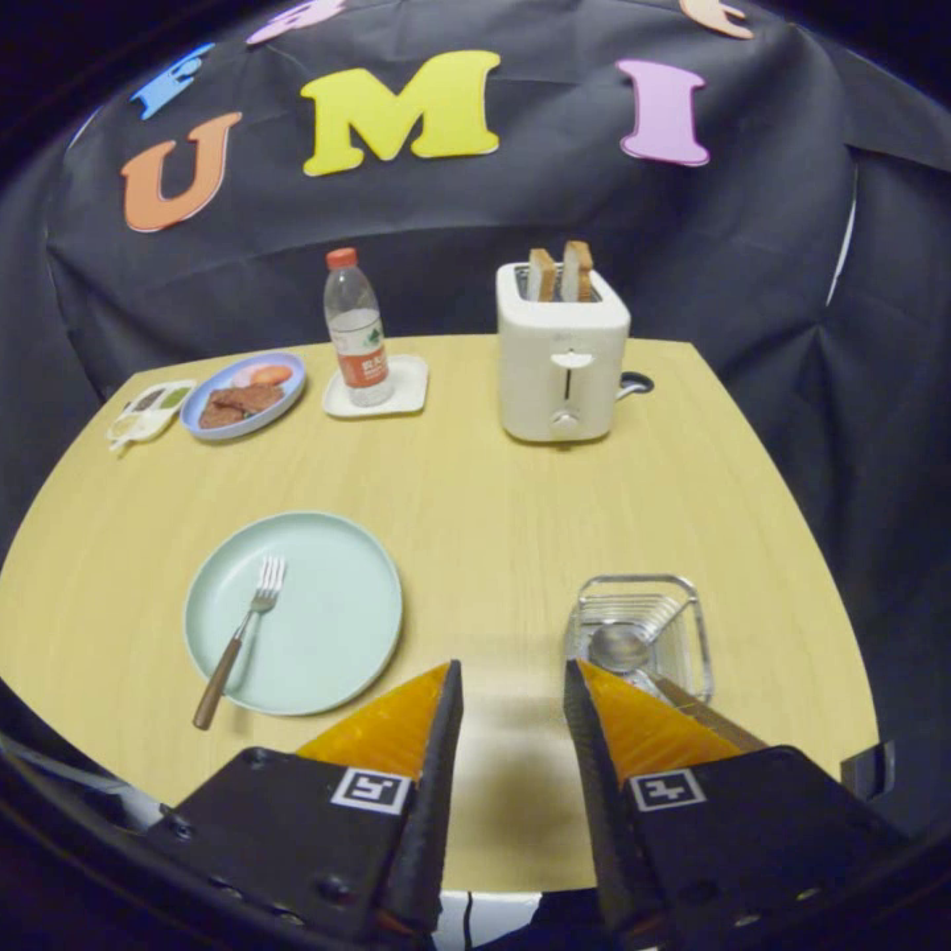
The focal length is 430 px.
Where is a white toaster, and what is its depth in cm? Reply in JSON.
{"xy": [563, 338], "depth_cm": 35.9}
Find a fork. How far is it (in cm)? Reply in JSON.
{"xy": [270, 585], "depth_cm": 32.2}
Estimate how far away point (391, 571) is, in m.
0.321
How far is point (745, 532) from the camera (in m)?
0.381
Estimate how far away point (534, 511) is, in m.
0.402
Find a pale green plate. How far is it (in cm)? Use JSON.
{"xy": [316, 651], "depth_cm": 28.4}
